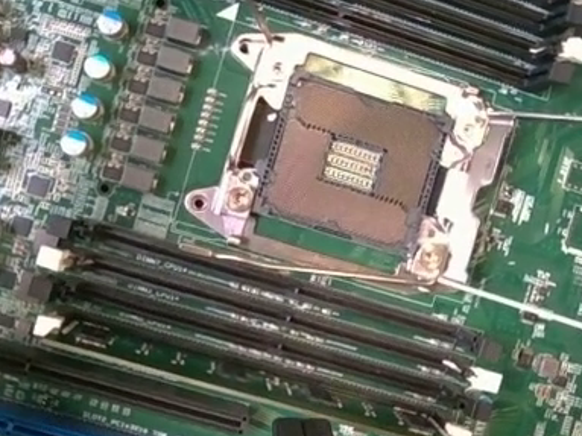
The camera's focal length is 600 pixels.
I want to know how far the greenish stick at pixel x=274, y=372 is from the CPU socket at pixel x=357, y=166.
Options: 3.1 inches | 1.8 inches | 1.1 inches
-> 3.1 inches
How much farther off is the CPU socket at pixel x=357, y=166 than the surface at x=63, y=237?
-> 1.2 inches
camera to the greenish stick at pixel x=274, y=372 distance pls
Options: 79.6 inches | 17.5 inches | 37.3 inches | 8.2 inches
-> 8.2 inches
Distance of the surface at x=563, y=170 from the lens?
Options: 2.6 inches | 8.8 inches | 16.1 inches | 4.8 inches
-> 8.8 inches
Guess how far the surface at x=528, y=334 is from the lens.
Options: 8.8 inches | 18.3 inches | 4.3 inches
-> 8.8 inches
Are the camera and the surface at x=85, y=151 more than 4 inches apart?
Options: Yes | No
-> Yes
Estimate the distance from the camera to the surface at x=2, y=380.
Options: 13.2 inches | 7.9 inches
-> 7.9 inches
